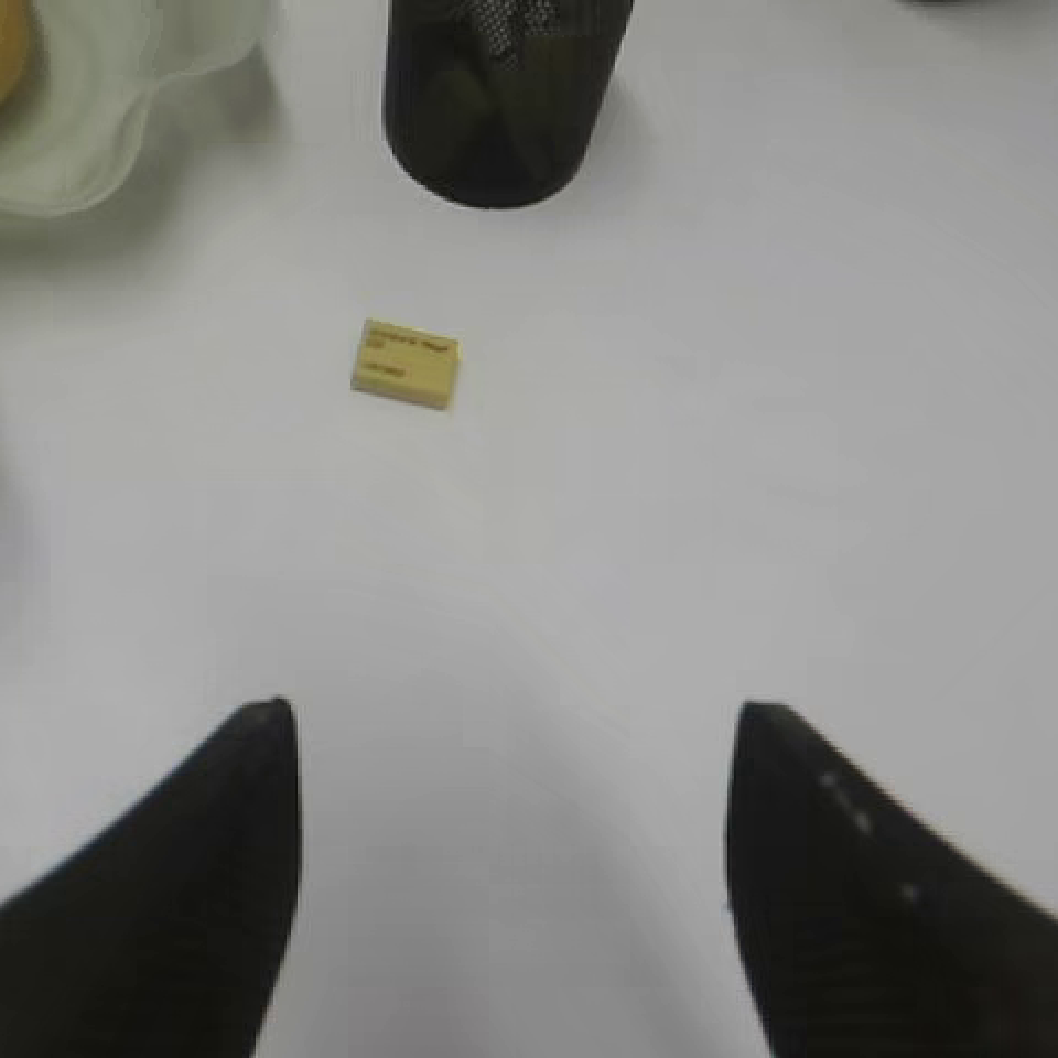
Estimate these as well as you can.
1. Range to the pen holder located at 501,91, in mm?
Approximately 339 millimetres.
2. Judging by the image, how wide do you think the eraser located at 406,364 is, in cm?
Approximately 3.2 centimetres.
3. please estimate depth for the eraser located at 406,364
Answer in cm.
Approximately 34.3 centimetres.
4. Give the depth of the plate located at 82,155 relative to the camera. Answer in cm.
Approximately 33.8 centimetres.
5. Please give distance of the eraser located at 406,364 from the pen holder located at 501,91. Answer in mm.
Approximately 90 millimetres.
